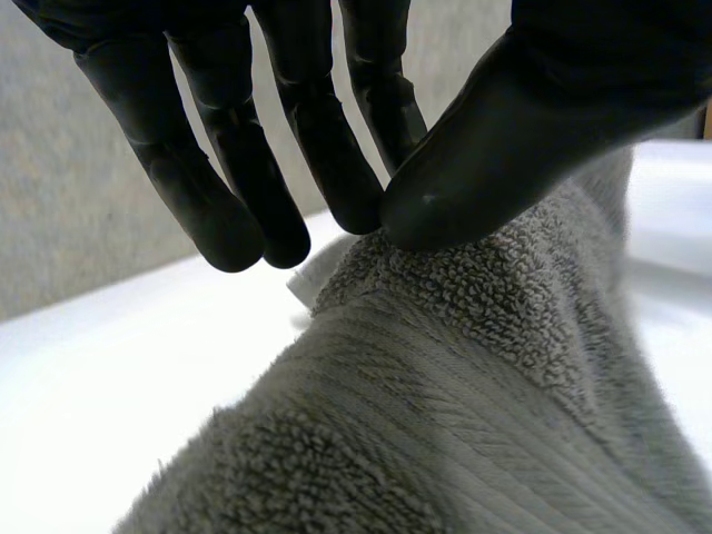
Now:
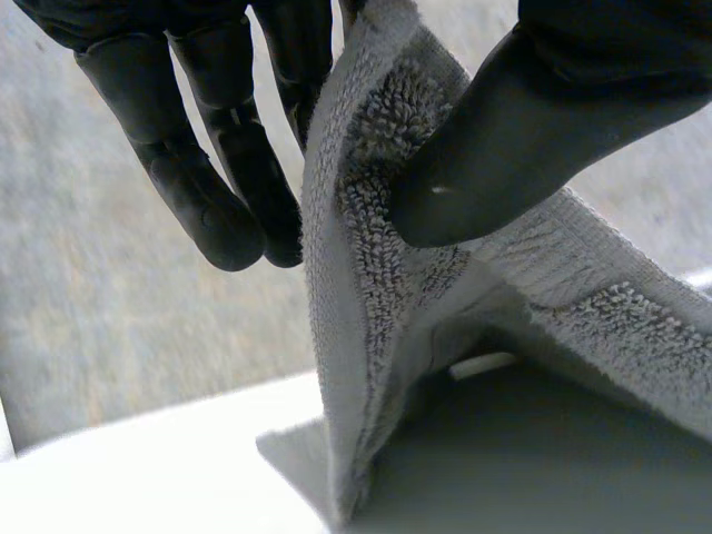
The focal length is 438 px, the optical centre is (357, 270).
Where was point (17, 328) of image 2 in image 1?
out of view
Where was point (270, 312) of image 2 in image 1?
[189, 248]
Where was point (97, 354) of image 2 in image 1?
[30, 280]
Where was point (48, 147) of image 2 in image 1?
out of view
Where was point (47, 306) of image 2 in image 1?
out of view
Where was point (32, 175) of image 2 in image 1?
out of view
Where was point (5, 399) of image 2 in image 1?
out of view
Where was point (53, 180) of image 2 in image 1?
out of view
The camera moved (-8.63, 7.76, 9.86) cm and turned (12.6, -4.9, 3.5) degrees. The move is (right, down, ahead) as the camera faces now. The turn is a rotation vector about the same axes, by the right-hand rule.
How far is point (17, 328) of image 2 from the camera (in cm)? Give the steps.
Match in image 1: out of view, so can't triangulate
Depth by eye ≈ 51.4 cm
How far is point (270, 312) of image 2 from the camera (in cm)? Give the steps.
Match in image 1: (189, 248)
Lens distortion: small
Corrected for the turn = (189, 248) rotated by (-12.6, 4.9, -3.5) degrees = (230, 353)
Disparity in y = 353 − 312 = 41 px
Pixels from centre = 353 − 270 = 83 px
Depth = (focal length × move down − pixels from centre × move ahead) ÷ disparity = (438 × 7.76 − 83 × 9.86) ÷ 41 = (3398.88 − 818.38) ÷ 41 = 2580.5 ÷ 41 = 62.9 cm
